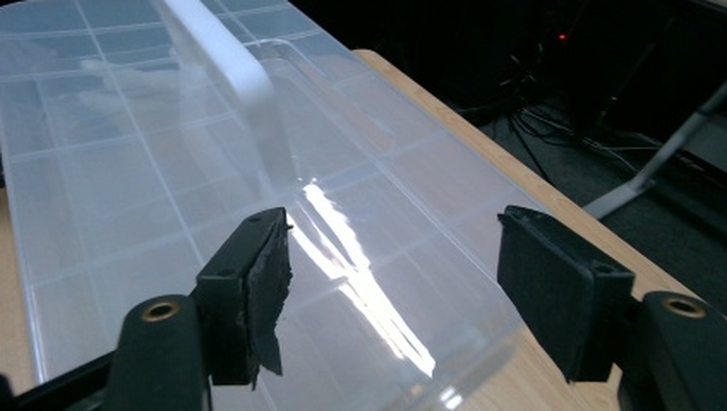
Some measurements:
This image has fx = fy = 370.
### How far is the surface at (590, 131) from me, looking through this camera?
~164cm

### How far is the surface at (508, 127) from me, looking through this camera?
~175cm

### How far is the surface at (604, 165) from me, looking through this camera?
~165cm

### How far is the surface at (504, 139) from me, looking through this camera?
~168cm

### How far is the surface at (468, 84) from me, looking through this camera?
~167cm

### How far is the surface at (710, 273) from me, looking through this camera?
~129cm

